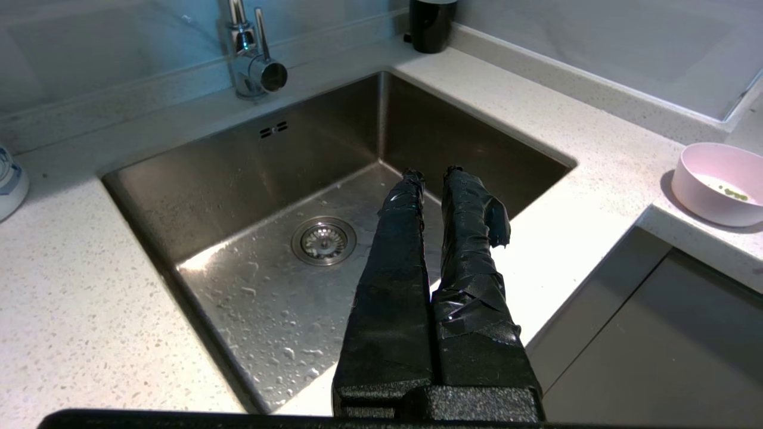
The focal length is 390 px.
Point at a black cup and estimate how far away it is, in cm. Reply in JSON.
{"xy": [431, 23], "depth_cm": 71.8}
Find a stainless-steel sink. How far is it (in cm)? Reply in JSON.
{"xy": [197, 197], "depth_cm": 58.9}
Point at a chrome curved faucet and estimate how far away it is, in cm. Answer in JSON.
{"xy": [253, 59], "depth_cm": 54.7}
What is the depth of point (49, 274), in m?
0.373
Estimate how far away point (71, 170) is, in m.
0.480
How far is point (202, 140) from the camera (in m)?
0.551
